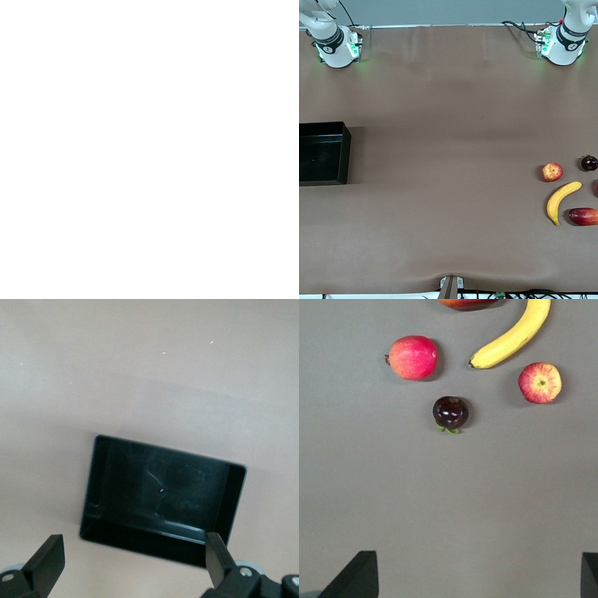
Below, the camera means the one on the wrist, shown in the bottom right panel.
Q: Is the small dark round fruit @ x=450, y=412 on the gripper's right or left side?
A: Left.
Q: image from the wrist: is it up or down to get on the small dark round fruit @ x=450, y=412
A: Up.
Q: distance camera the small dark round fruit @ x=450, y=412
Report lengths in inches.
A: Approx. 22.9 inches.
